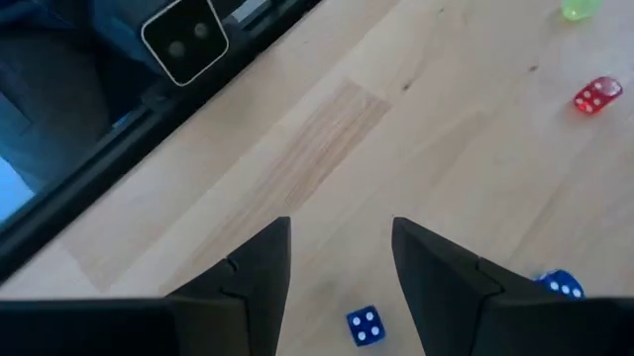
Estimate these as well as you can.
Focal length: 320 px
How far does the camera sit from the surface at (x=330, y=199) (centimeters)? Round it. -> I'd estimate 17 centimeters.
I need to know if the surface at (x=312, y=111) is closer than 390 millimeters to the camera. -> Yes
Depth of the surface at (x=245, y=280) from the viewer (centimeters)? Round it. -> The depth is 6 centimeters.
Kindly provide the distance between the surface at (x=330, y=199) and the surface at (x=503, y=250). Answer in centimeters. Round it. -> I get 9 centimeters.
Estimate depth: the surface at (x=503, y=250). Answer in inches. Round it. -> Maybe 6 inches.
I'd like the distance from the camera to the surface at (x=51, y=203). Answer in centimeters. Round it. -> Depth: 18 centimeters.
